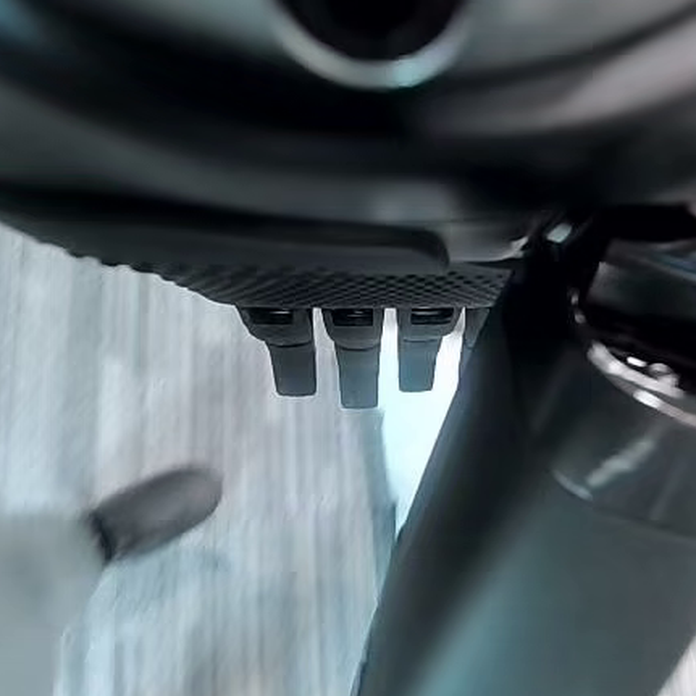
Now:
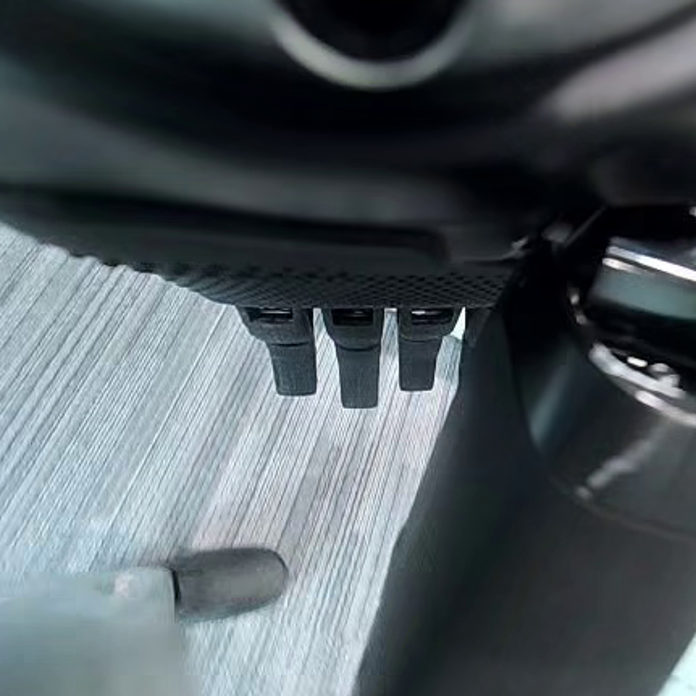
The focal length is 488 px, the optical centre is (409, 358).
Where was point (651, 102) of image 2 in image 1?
on the gripper
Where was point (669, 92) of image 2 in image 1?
on the gripper
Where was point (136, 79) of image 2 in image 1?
on the gripper
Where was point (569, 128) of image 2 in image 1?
on the gripper
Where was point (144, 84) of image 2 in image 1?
on the gripper
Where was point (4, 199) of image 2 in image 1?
on the gripper
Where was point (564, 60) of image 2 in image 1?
on the gripper
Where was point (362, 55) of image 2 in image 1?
on the gripper
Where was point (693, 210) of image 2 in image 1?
on the gripper
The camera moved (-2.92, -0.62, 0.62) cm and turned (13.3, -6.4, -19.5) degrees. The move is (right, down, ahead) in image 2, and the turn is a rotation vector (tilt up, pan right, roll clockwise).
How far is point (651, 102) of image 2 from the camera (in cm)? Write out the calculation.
In image 1: it moves with the camera, so can't triangulate
Estimated depth ≈ 5.1 cm
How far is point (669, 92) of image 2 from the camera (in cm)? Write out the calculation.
In image 1: it moves with the camera, so can't triangulate
Estimated depth ≈ 5.0 cm
